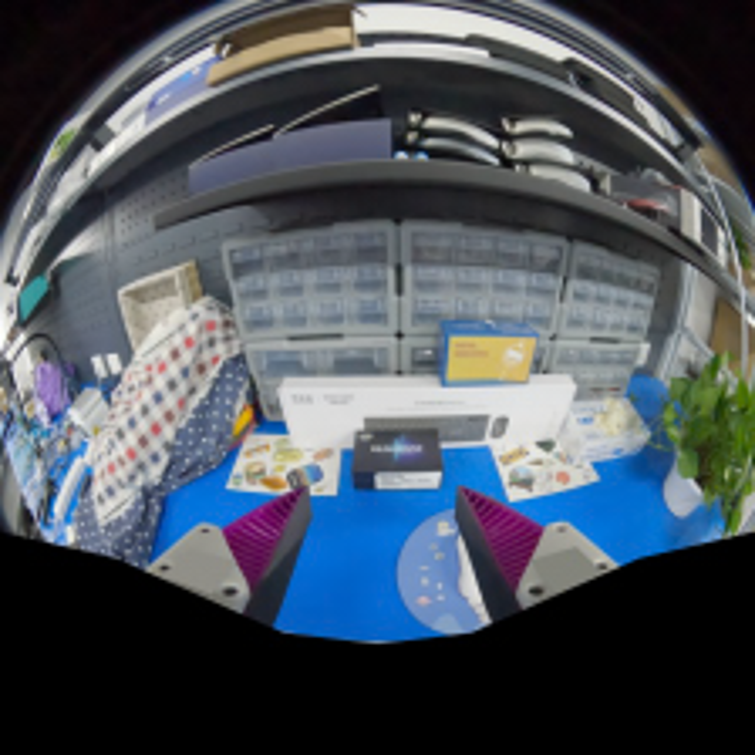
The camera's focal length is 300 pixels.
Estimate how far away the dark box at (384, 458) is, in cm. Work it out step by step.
Actual span: about 13.4 cm
Edge pixels: (355, 458), (439, 458)
Apparent span = 439 - 355 = 84 px
Depth = focal length * actual span / apparent span = 300 * 13.4 / 84 = 47.9 cm
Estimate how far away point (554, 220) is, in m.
0.483
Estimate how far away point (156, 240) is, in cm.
52.7
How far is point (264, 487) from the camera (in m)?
0.466
